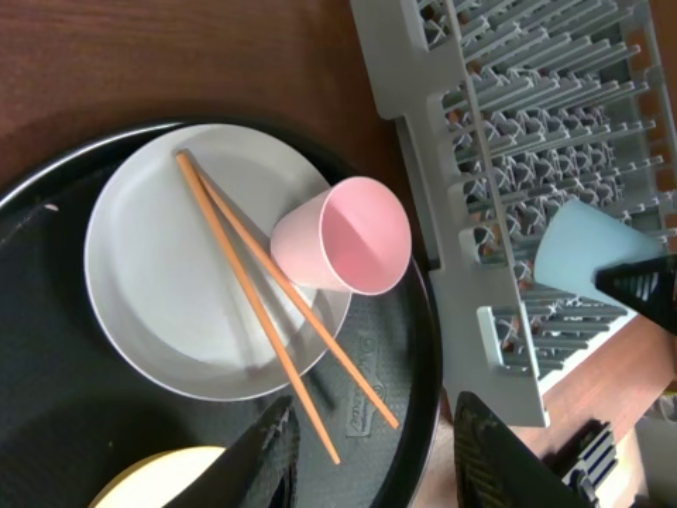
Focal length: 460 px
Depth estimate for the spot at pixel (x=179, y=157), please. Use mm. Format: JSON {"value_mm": 315}
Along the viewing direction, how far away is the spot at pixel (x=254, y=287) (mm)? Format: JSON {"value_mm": 342}
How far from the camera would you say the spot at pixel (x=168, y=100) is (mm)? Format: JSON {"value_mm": 329}
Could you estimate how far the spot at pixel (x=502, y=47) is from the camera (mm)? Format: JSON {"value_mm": 511}
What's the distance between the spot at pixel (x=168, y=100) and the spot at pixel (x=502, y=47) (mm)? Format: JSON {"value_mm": 380}
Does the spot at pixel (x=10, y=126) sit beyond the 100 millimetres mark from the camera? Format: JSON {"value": true}
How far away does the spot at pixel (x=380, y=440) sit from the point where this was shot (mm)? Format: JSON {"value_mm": 390}
